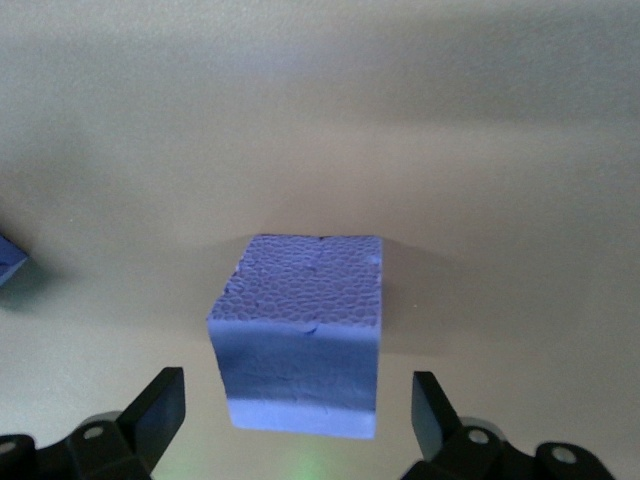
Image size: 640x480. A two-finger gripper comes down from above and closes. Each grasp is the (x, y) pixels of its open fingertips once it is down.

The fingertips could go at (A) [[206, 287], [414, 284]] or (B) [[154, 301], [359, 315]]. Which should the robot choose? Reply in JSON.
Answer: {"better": "A", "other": "finger_hits_object"}

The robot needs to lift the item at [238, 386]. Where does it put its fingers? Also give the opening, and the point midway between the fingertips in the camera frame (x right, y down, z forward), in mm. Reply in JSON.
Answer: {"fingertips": [[204, 293], [414, 333]], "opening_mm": 89, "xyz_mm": [-6, 29, 162]}

